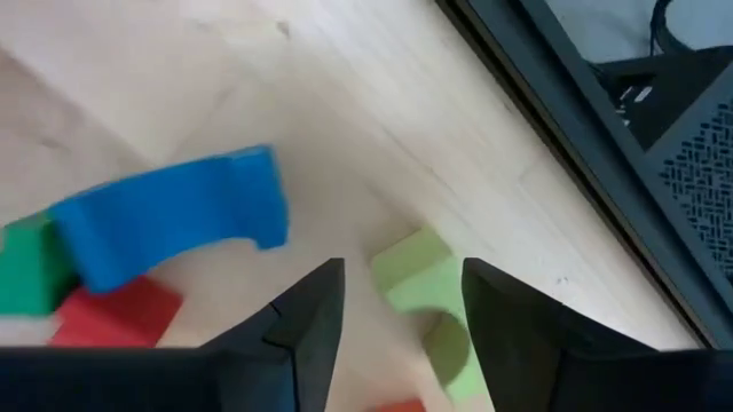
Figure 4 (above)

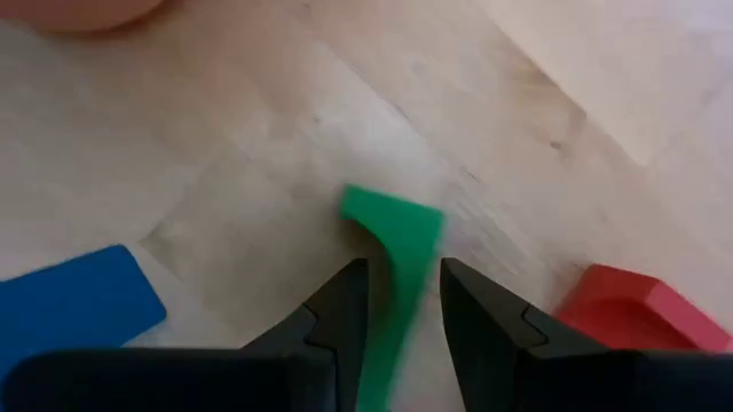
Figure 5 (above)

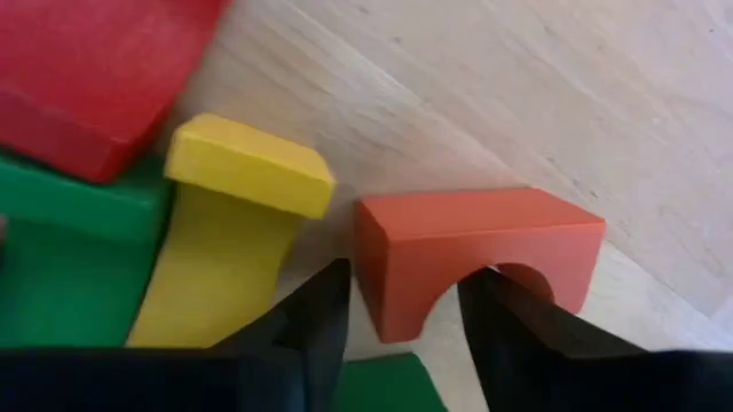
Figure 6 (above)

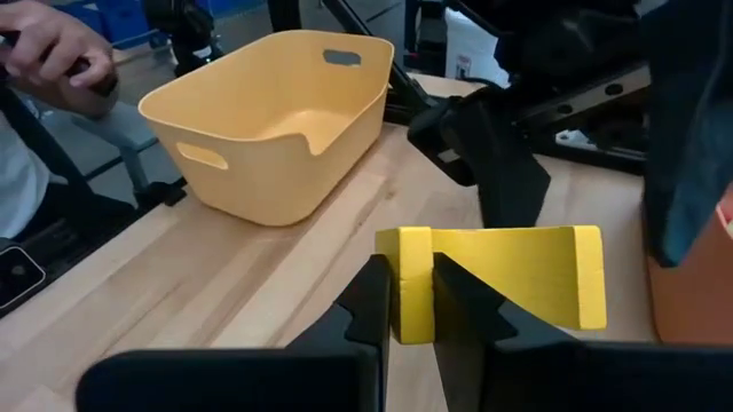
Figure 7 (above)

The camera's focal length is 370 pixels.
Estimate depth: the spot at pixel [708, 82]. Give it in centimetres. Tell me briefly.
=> 10 cm.
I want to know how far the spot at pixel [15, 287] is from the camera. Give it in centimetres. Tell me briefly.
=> About 32 cm from the camera.
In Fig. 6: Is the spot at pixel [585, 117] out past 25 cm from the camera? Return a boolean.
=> false
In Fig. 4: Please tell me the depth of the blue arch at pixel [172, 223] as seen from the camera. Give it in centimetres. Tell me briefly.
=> Around 12 cm.
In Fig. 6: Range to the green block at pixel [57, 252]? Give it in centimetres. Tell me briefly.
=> It's about 7 cm away.
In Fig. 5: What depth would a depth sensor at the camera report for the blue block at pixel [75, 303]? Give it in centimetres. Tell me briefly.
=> Roughly 10 cm from the viewpoint.
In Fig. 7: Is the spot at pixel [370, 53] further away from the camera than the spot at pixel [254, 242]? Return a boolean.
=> true
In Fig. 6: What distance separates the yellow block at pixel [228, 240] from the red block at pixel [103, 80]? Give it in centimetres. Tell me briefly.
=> Around 4 cm, point to point.
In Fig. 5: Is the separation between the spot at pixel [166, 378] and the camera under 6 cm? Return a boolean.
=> true
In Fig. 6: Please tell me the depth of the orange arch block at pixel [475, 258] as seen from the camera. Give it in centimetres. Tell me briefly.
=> Around 9 cm.
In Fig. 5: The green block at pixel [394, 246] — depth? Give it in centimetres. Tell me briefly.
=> Roughly 11 cm from the viewpoint.
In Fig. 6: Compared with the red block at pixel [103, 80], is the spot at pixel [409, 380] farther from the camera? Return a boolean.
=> true
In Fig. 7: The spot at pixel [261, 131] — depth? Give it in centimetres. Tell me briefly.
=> I'd estimate 52 cm.
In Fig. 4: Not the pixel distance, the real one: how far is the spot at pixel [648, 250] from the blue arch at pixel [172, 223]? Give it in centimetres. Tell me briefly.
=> roughly 18 cm
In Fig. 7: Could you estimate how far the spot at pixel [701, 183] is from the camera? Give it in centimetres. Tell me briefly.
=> 10 cm or so.
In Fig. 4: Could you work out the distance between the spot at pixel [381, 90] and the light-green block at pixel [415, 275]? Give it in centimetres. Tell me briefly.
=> My estimate is 7 cm.
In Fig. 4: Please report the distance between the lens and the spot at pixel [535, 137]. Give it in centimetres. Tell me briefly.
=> 15 cm.
